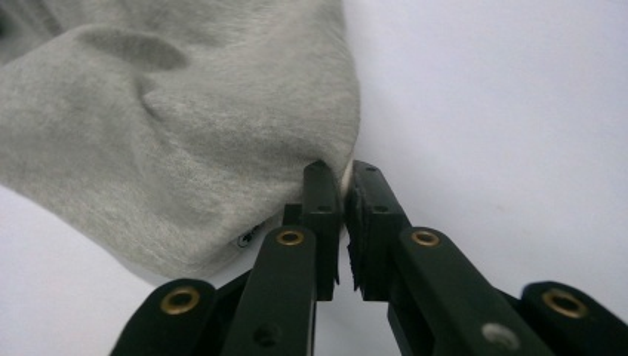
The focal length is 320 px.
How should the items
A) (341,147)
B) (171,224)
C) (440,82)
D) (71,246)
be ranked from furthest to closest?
(440,82) → (71,246) → (171,224) → (341,147)

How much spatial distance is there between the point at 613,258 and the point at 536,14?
15.5 centimetres

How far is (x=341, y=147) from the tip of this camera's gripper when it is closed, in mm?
20

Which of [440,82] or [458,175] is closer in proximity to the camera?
[458,175]

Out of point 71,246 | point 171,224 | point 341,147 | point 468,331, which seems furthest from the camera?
point 71,246

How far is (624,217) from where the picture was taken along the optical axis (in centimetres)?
14.1

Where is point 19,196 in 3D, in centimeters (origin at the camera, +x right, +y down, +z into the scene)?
(-15.7, 0.9, 17.2)

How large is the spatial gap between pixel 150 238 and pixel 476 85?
0.185 metres

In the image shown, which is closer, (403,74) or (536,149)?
(536,149)

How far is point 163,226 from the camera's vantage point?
13.7 centimetres

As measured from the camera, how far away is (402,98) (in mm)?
181

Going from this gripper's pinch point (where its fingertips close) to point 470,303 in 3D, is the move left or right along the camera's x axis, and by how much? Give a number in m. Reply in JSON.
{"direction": "right", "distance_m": 0.018}

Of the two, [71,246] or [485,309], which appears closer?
[485,309]

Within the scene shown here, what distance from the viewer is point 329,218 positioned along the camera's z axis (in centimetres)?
8.0

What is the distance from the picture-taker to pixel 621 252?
0.135m

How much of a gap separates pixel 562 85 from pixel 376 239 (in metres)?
0.170

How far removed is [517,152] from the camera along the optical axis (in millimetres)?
160

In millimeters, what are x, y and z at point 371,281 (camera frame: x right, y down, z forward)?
(15, 26, 81)

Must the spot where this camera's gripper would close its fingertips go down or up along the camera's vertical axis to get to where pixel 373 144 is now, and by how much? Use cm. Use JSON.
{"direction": "up", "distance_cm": 2.6}

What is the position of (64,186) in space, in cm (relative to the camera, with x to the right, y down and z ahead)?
(-12.6, 0.4, 16.2)

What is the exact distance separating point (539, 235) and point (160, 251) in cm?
16.2

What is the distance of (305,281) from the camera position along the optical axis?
6.0 cm

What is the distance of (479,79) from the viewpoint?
0.601 feet

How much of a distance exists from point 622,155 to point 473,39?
0.100m

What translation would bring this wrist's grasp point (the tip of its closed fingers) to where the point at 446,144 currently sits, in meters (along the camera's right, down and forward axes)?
(0.060, -0.026, 0.053)

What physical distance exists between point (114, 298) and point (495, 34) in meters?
0.254

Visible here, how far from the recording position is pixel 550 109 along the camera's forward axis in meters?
0.170
